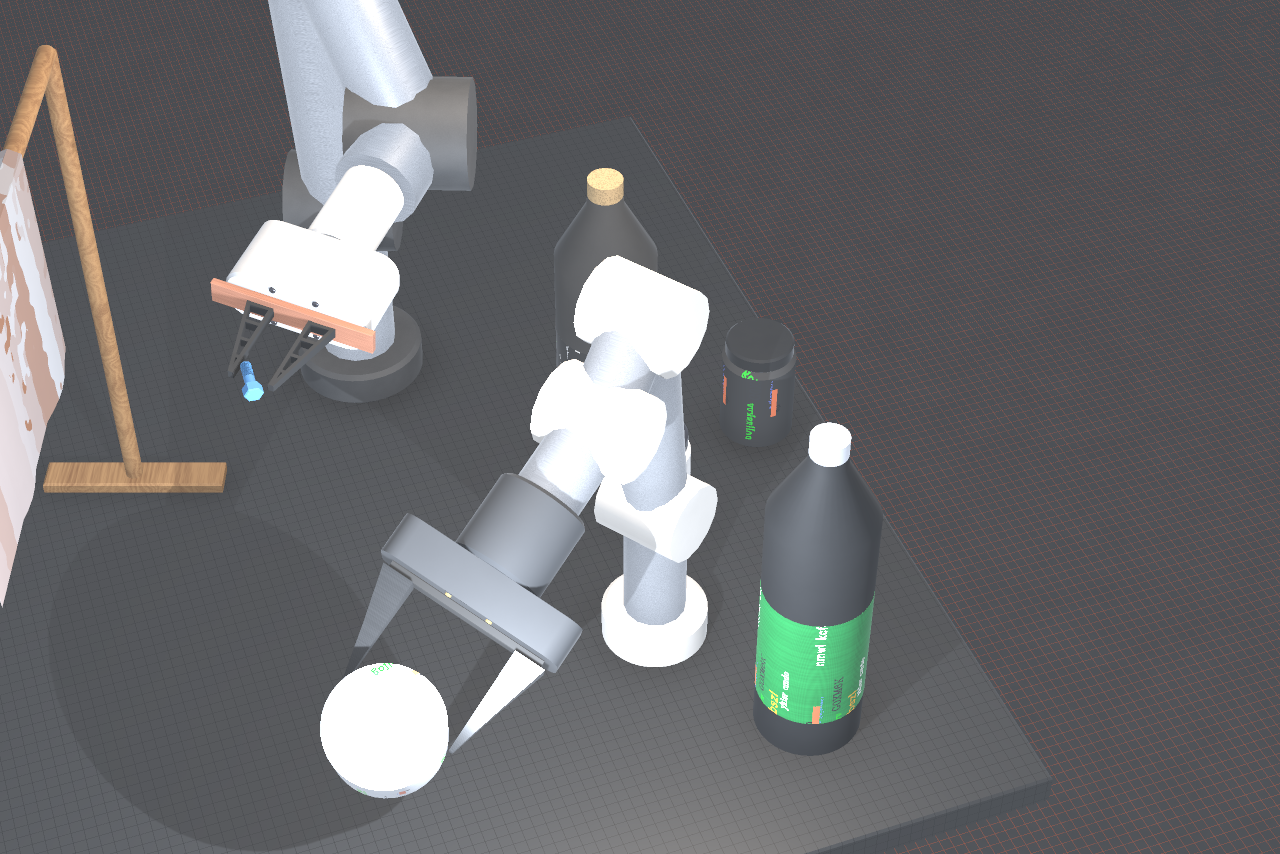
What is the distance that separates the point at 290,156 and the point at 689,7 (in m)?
2.211

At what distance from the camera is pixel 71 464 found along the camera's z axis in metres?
2.024

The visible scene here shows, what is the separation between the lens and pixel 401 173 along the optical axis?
1.699 m

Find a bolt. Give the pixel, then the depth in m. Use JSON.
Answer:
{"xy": [251, 385], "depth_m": 1.576}

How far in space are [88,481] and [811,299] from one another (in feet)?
5.523

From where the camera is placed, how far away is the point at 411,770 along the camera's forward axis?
1508 mm

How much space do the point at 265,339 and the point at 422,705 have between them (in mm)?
736

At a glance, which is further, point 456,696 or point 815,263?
point 815,263

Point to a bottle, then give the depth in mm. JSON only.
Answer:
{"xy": [816, 599], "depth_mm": 1674}

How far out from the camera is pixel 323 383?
2092 millimetres

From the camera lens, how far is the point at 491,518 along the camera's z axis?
1574mm

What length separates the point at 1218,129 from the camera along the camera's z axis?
3.823 metres

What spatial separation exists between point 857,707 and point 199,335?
2.548ft

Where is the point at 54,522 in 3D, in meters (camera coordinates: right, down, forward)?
(-0.519, 0.085, 1.987)

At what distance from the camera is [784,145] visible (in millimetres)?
3784

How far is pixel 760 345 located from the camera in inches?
78.77

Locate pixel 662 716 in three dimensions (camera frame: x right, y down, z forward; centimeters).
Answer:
(1.8, 23.6, 182.9)

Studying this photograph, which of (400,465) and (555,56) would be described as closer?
(400,465)

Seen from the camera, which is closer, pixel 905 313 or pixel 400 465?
pixel 400 465
